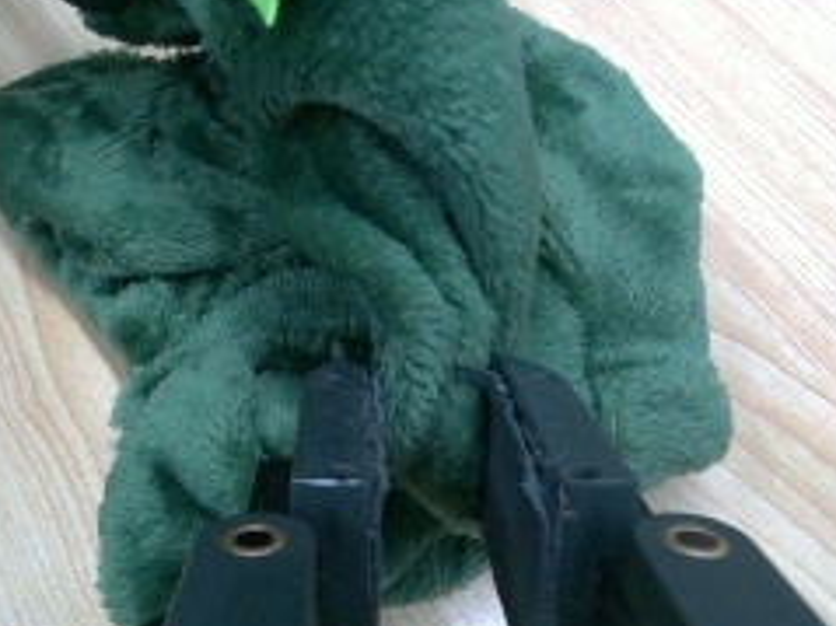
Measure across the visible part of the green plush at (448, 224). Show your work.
Actual size: about 11.9 cm
Opposite edges: (105, 335), (685, 148)
Size in pixels = sqrt((685 - 105)^2 + (335 - 148)^2) = 609 px
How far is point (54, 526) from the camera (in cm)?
15.1
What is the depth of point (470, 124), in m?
0.094
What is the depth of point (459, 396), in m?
0.097
